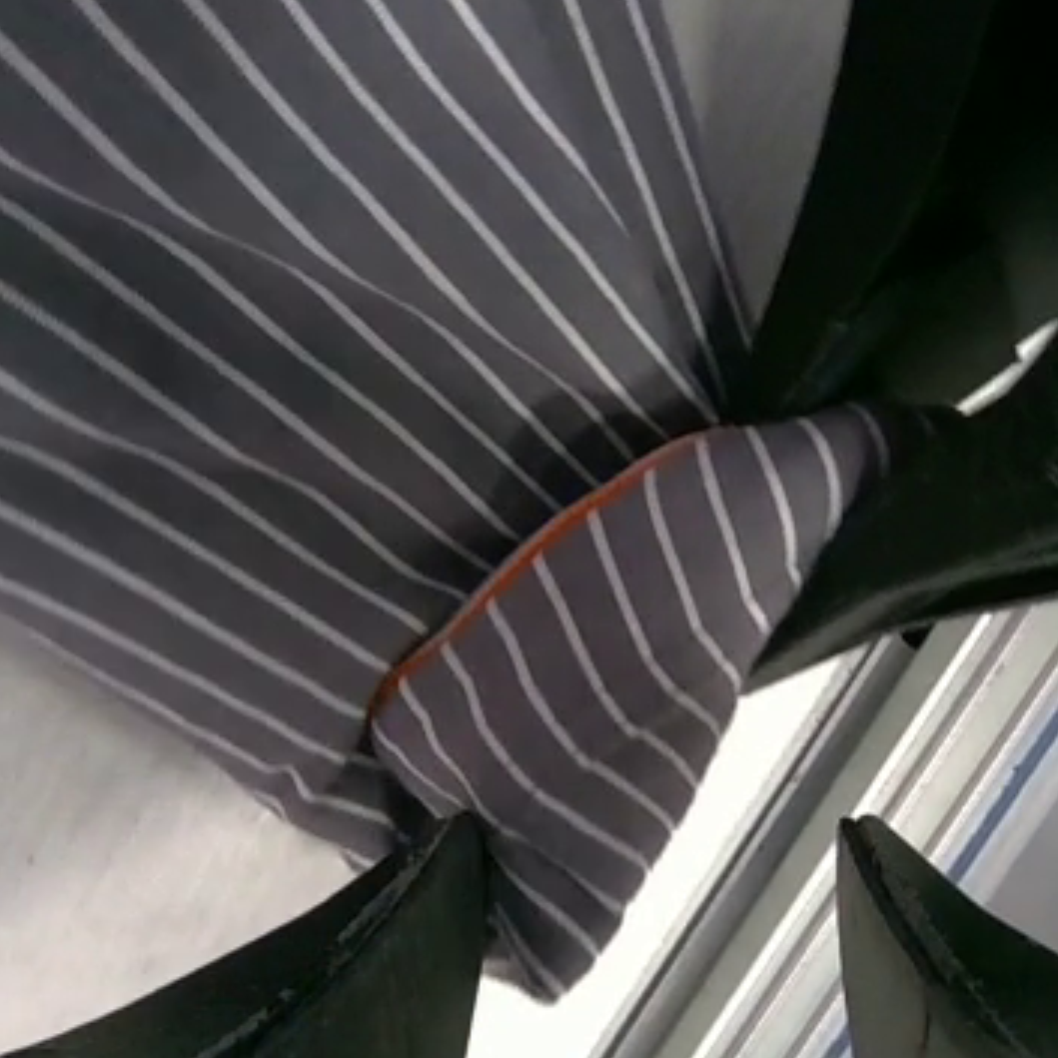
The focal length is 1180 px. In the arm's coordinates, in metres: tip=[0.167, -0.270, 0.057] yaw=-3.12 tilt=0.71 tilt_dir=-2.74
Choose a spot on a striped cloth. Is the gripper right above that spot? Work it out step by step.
Striped cloth: pixel (268, 325)
Where the gripper would land: (635, 809)
Gap right in the picture ≈ -0.022 m
Gap up in the picture ≈ 0.057 m
Picture right, in the arm's axes = (cos(yaw), sin(yaw)) = (cos(-3.12), sin(-3.12)) = (-1.000, -0.022)
Picture up, in the arm's axes = (-sin(yaw), cos(yaw)) = (0.022, -1.000)
Move = gap right * picture right + gap up * picture up = -0.022 * (-1.000, -0.022) + 0.057 * (0.022, -1.000) = (0.023, -0.057) m
Target = tip + move = (0.167, -0.270) + (0.023, -0.057) = (0.190, -0.327) m
Length of the move = sqrt(0.023^2 + (-0.057)^2) = 0.061 m
Lined up (within 0.02 m)? 0.061 >= 0.02, so no
